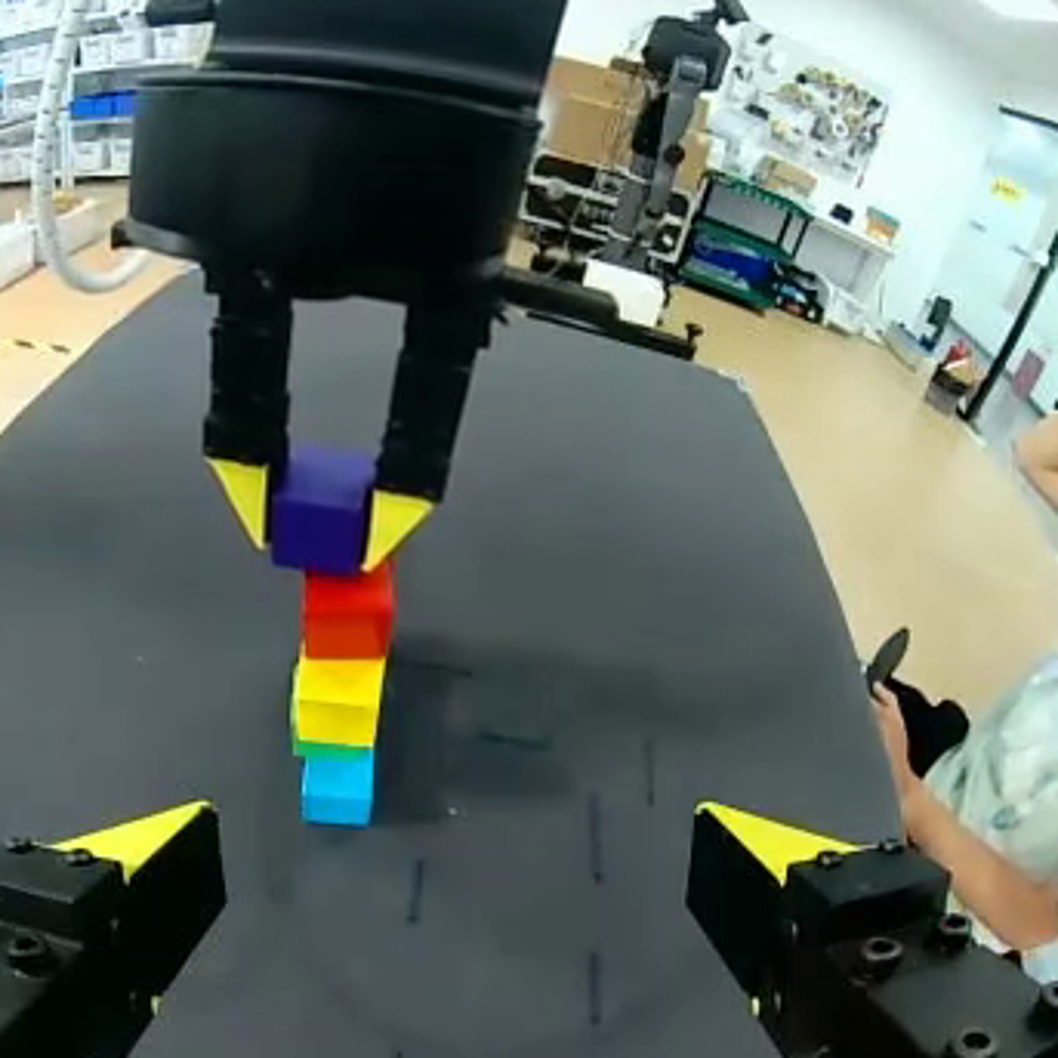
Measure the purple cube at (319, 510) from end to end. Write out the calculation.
True span ≈ 4.3 cm
Edges: (313, 572), (327, 449)
Apparent span = sqrt((327 - 313)^2 + (572 - 449)^2) = 124 px
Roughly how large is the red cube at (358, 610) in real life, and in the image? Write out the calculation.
True span ≈ 3.1 cm
Edges: (303, 610), (393, 610)
Apparent span = 393 - 303 = 90 px
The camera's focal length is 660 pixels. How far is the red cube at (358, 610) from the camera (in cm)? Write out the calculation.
Distance = focal length * true span / apparent span = 660 * 3.1 / 90 = 22.7 cm
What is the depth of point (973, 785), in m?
0.569
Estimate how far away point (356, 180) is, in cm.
7.7
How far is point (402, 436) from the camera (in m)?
0.183
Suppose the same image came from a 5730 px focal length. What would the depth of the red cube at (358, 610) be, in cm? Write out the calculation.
Distance = focal length * true span / apparent span = 5730 * 3.1 / 90 = 197.4 cm
